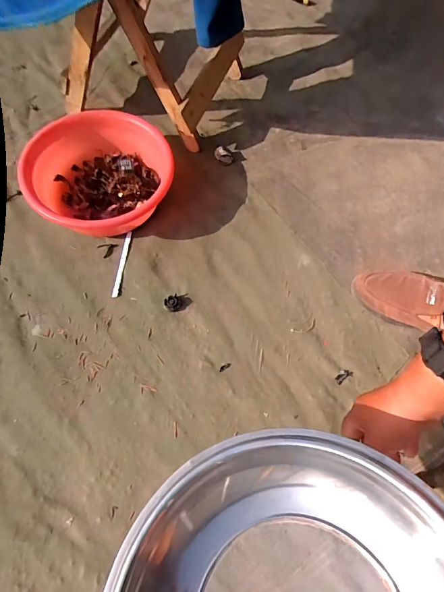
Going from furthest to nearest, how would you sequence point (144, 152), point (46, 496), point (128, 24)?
point (144, 152), point (128, 24), point (46, 496)

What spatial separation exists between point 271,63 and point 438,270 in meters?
0.633

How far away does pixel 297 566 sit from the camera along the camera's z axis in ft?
1.750

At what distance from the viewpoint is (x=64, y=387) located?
23.54 inches

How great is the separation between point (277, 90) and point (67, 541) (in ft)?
3.222

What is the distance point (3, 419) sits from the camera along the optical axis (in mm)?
571

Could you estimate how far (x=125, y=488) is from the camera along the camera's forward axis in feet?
1.821

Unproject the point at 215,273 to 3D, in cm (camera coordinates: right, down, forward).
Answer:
(-1.2, -4.1, 69.9)

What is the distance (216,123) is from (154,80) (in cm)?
19.3

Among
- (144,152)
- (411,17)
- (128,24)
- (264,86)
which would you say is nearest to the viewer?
(128,24)

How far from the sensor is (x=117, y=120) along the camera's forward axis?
0.723 meters

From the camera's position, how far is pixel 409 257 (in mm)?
735

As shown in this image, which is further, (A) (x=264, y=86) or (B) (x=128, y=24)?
(A) (x=264, y=86)

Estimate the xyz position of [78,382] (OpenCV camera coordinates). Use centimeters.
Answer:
(-22.7, 13.7, 60.4)

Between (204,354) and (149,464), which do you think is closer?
(149,464)

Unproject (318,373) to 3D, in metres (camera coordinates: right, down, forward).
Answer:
(0.161, 0.130, 0.638)

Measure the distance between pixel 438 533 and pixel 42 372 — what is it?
552mm

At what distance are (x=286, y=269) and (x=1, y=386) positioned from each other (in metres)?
0.513

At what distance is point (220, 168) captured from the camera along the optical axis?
0.797 meters

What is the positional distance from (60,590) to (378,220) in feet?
2.643

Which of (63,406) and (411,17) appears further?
(411,17)

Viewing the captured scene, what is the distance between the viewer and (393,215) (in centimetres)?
78.3

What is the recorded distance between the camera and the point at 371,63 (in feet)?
3.235
